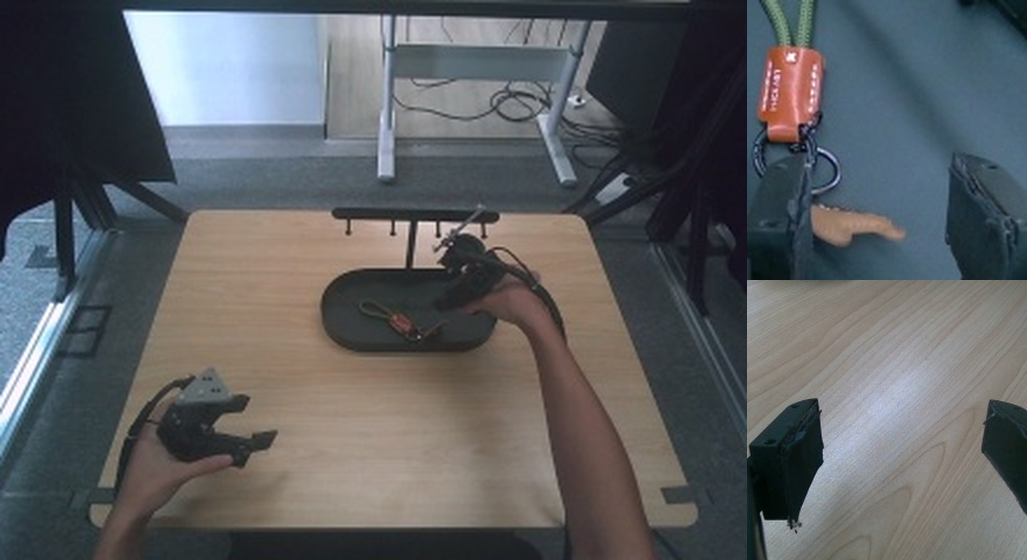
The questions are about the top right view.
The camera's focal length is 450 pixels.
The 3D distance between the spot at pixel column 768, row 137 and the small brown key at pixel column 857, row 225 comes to 5.3 cm.
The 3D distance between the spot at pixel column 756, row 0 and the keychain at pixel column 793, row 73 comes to 4.6 cm.
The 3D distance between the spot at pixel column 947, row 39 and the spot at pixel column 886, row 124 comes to 4.8 cm.
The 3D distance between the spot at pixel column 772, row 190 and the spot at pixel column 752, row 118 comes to 11.7 cm.
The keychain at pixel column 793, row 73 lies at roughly 18.7 cm from the camera.
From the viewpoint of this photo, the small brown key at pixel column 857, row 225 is 17.9 cm away.
